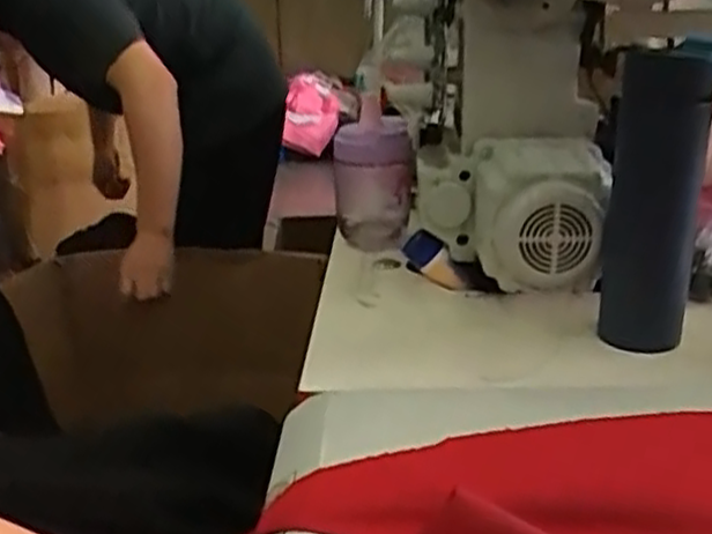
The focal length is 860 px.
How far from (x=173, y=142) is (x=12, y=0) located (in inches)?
19.83

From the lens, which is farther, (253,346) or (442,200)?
(253,346)

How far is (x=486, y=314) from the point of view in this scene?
0.77m

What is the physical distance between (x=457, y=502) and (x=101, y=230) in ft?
7.30

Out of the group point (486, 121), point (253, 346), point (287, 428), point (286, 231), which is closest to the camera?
point (287, 428)

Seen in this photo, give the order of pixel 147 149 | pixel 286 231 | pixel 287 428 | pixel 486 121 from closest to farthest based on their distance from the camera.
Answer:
pixel 287 428 → pixel 486 121 → pixel 147 149 → pixel 286 231

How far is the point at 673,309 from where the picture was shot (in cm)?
88.5

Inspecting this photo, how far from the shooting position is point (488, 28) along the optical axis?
76.5 centimetres

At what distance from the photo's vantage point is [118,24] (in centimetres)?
142.6

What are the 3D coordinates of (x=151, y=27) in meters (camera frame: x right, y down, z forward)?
(-0.342, -0.401, 1.460)

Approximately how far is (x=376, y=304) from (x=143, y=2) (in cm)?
90.7

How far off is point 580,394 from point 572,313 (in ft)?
0.65

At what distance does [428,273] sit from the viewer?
2.751 feet

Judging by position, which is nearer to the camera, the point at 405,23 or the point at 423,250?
the point at 423,250

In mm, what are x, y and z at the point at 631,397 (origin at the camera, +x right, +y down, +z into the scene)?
(181, 86, 565)

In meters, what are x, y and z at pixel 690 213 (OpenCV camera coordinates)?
(0.296, -0.047, 0.768)

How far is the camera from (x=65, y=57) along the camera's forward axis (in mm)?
1589

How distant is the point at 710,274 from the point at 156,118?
3.024 ft

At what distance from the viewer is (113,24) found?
1439mm

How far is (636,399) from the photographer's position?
56.2 centimetres

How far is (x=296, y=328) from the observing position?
1488 mm

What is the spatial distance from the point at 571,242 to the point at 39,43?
126.3cm

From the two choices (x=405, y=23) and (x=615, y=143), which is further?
(x=405, y=23)
